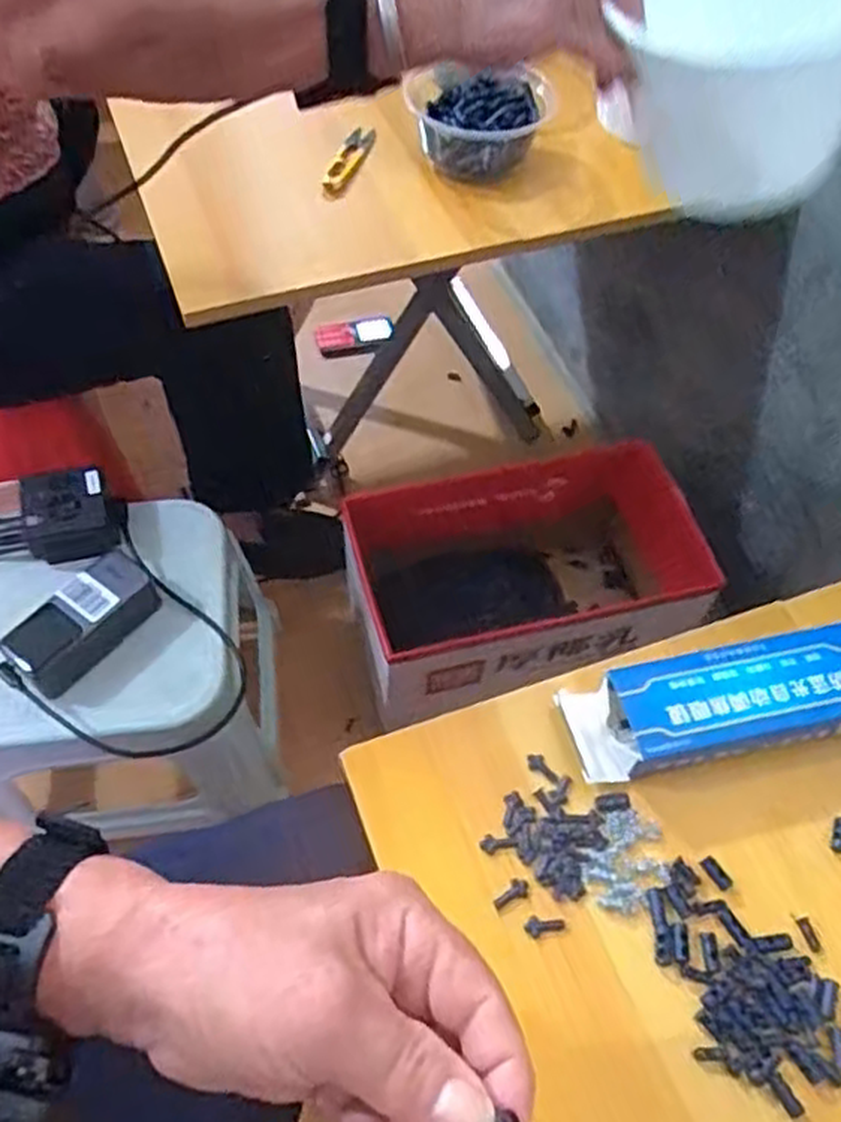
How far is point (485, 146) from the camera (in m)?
0.751
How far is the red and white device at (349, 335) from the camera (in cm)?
136.0
